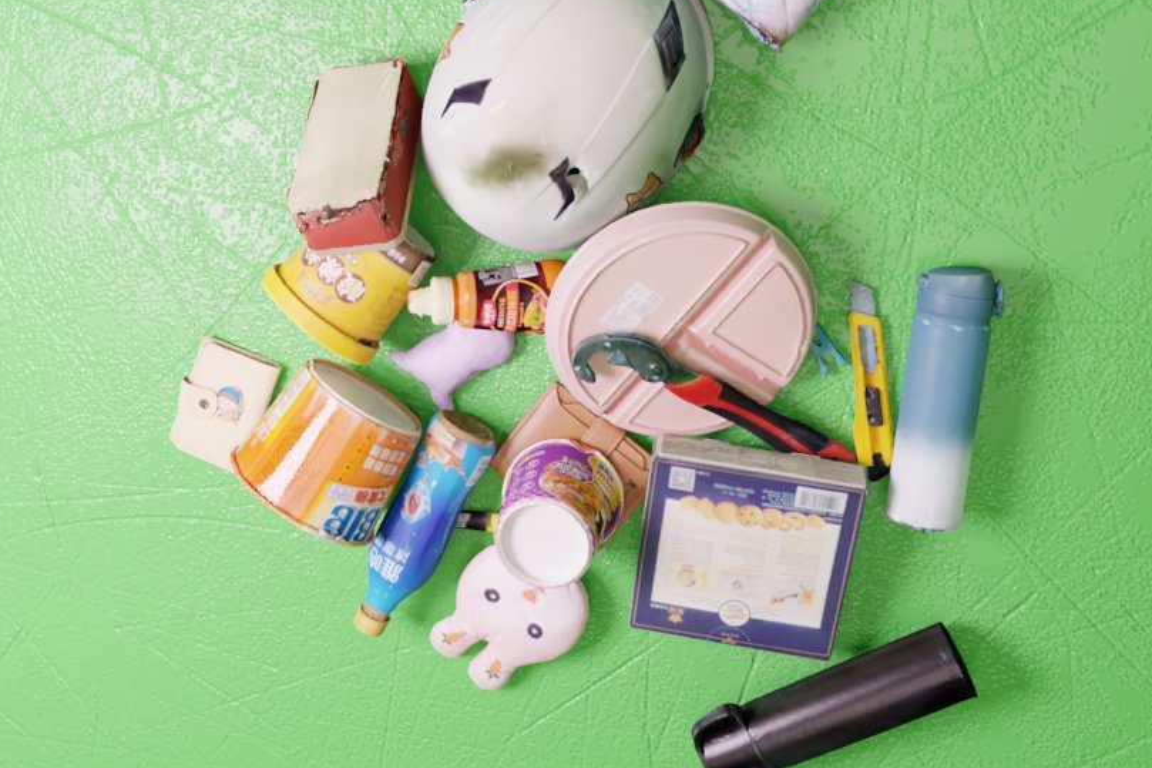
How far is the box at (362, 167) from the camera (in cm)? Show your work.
Endpoints: (369, 62), (342, 249)
Actual size ≈ 15.6 cm
Size in pixels = √((369 − 342)² + (249 − 62)²) = 189 px
Focal length ≈ 1310 px
Depth = focal length × actual size / size in pixels = 1310 × 15.6 / 189 = 108.1 cm
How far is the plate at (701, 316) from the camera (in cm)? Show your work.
Endpoints: (545, 321), (815, 321)
Actual size ≈ 22.6 cm
Size in pixels = 815 − 545 = 270 px
Depth = focal length × actual size / size in pixels = 1310 × 22.6 / 270 = 109.7 cm
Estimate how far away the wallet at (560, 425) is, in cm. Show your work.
Endpoints: (519, 421), (637, 506)
Actual size ≈ 13.1 cm
Size in pixels = √((637 − 519)² + (506 − 421)²) = 145 px
Depth = focal length × actual size / size in pixels = 1310 × 13.1 / 145 = 118.4 cm
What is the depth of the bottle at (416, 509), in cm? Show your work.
Endpoints: (472, 417), (366, 635)
Actual size ≈ 22.0 cm
Size in pixels = √((472 − 366)² + (635 − 417)²) = 242 px
Depth = focal length × actual size / size in pixels = 1310 × 22.0 / 242 = 119.1 cm
